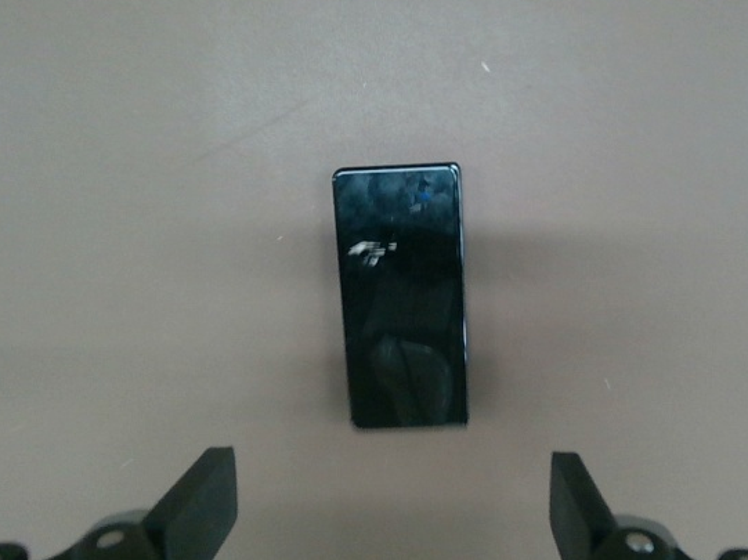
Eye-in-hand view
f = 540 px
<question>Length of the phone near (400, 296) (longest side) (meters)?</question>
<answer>0.154 meters</answer>
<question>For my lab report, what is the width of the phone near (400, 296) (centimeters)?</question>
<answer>6.9 centimeters</answer>
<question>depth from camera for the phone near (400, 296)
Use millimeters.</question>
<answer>306 millimeters</answer>
